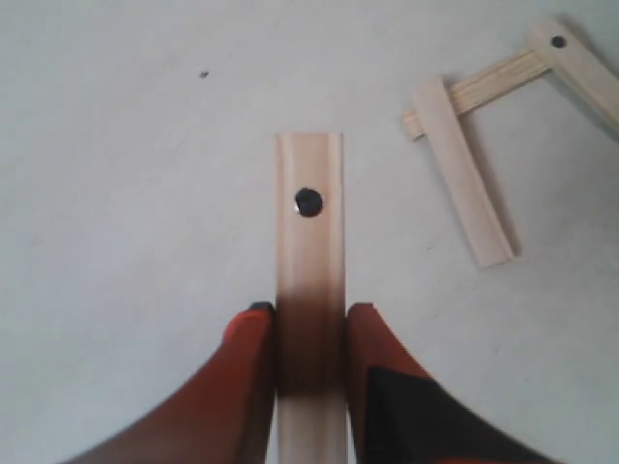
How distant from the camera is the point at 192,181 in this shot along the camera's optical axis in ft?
0.972

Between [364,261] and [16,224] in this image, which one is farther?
[16,224]

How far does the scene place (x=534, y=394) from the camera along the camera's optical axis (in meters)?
0.232

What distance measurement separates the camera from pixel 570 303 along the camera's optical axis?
23.9cm

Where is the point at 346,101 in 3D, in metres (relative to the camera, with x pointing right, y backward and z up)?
(0.024, -0.291, 0.066)

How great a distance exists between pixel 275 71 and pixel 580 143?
0.182m

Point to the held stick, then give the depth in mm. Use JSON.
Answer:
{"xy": [309, 241], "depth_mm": 110}

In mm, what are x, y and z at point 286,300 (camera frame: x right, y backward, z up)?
(-5, -109, -21)

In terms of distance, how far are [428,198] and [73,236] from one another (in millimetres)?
219

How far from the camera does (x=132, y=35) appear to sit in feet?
1.099

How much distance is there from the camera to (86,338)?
0.283 metres

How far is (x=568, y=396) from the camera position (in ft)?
0.751

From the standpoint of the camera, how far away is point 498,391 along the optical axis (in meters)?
0.235

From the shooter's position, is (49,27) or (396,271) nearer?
(396,271)

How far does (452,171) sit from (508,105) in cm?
5.0

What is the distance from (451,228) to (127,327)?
19.4cm

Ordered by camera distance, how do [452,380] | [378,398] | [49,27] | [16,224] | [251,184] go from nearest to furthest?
[378,398] < [452,380] < [251,184] < [16,224] < [49,27]

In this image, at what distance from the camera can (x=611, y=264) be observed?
240 mm
